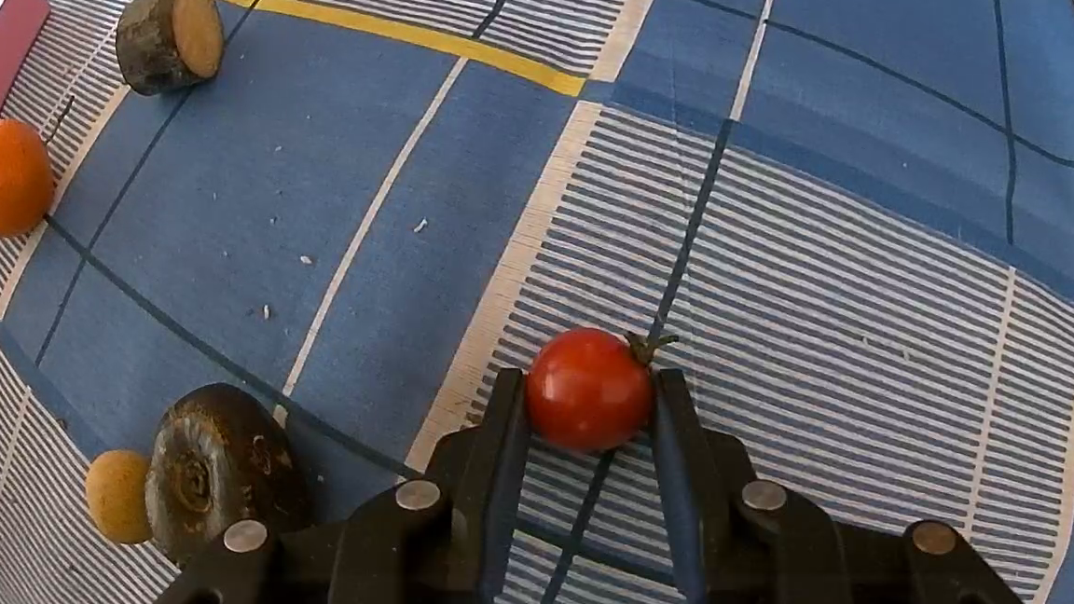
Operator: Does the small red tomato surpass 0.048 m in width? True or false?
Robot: False
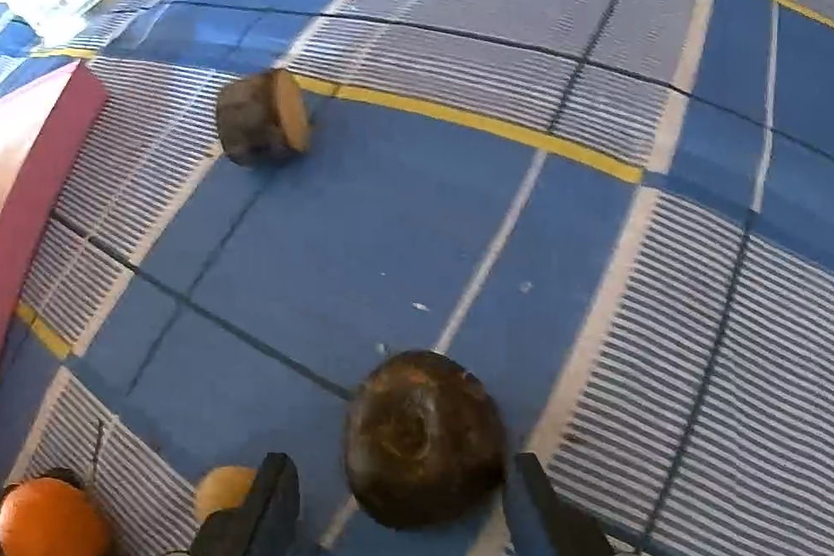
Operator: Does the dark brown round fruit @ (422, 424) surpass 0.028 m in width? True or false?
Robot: True
